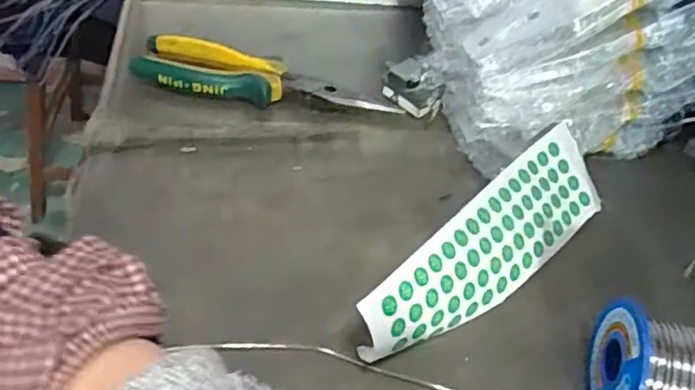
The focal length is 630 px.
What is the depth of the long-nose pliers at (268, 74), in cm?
47.6
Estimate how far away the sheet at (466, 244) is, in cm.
36.7
